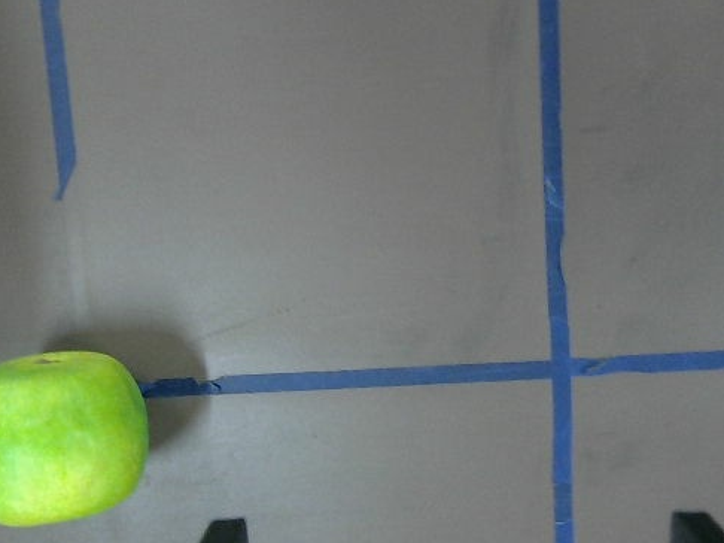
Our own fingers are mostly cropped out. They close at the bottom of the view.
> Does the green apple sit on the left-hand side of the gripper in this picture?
yes
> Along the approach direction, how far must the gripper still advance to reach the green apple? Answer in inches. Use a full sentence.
The forward offset of the green apple from the gripper's fingertips along the tool axis is 5.3 inches.
